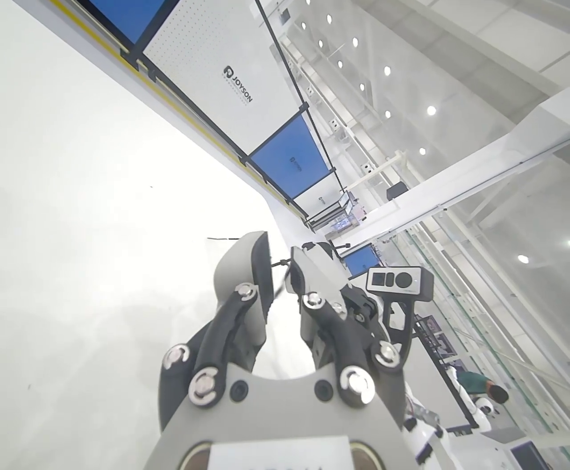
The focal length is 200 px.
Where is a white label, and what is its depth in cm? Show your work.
Location: (313, 452)
Opposite edges: (210, 453), (350, 453)
Size in pixels = 350 - 210 = 140 px
Real size: about 3.4 cm
Distance = focal length * real size / size in pixels = 200 * 3.4 / 140 = 4.9 cm
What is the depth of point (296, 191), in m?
3.314
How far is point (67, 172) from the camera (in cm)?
19.5
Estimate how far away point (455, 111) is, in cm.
281.7
